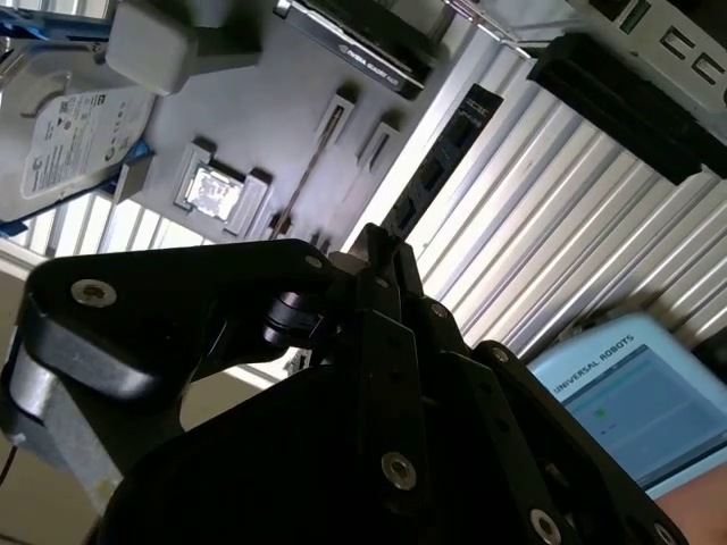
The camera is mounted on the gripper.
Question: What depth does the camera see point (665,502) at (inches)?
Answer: Roughly 18.5 in from the viewpoint.

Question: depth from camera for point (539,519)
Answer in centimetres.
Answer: Approximately 6.3 cm.

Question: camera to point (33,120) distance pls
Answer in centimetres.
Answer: It's roughly 21.3 cm from the lens.

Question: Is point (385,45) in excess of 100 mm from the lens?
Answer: yep

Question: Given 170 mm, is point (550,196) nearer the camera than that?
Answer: nope

